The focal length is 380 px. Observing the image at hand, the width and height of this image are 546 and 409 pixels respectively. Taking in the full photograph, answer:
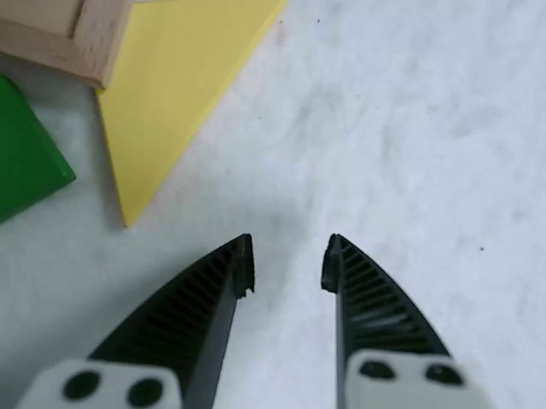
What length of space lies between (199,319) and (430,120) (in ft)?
0.355

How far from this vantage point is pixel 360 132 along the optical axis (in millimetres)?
137

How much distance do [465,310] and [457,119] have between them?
2.81 inches

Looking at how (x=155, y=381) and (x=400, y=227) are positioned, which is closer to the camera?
(x=155, y=381)

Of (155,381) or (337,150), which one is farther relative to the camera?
(337,150)

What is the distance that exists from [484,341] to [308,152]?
9.5cm

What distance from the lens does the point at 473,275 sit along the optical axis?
5.66 inches

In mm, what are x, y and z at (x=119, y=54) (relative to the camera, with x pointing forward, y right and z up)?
(120, -51, 47)

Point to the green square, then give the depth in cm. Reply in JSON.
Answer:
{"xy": [22, 162], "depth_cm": 10.8}

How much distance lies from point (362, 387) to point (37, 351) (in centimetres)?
9.7

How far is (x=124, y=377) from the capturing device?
0.074 metres

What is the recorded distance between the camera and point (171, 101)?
0.394 ft

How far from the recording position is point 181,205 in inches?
4.85

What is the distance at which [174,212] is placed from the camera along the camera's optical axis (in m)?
0.123

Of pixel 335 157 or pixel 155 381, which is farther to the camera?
pixel 335 157

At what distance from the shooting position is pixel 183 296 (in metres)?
0.101

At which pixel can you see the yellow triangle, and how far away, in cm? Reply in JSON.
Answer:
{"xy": [178, 86], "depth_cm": 12.1}

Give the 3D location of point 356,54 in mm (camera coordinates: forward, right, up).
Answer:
(139, 27, 54)

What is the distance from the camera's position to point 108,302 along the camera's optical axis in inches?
4.64
